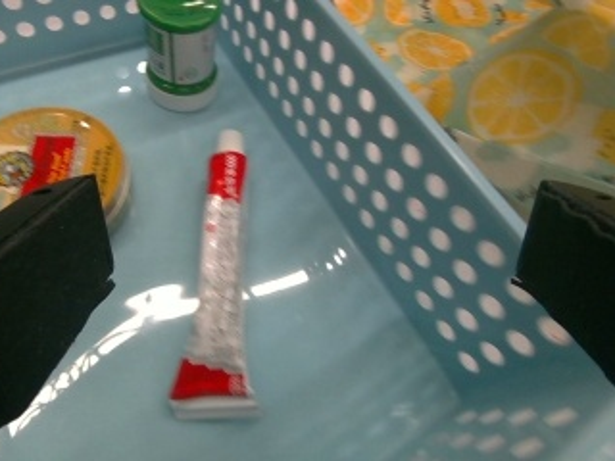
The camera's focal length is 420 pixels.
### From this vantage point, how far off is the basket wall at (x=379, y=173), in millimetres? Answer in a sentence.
Looking through the camera, the basket wall at (x=379, y=173) is about 177 mm away.

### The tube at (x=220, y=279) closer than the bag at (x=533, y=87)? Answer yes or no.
yes

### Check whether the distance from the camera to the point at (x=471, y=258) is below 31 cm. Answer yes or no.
yes

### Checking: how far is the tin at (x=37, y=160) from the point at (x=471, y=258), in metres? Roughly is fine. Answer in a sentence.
The tin at (x=37, y=160) and the point at (x=471, y=258) sit about 0.18 m from each other.

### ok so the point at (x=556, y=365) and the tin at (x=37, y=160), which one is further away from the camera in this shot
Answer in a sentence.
Between the tin at (x=37, y=160) and the point at (x=556, y=365), the one that lies farther from the camera is the tin at (x=37, y=160).

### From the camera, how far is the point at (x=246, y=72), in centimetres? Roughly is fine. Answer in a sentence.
Relative to the camera, the point at (x=246, y=72) sits at a depth of 24 cm.

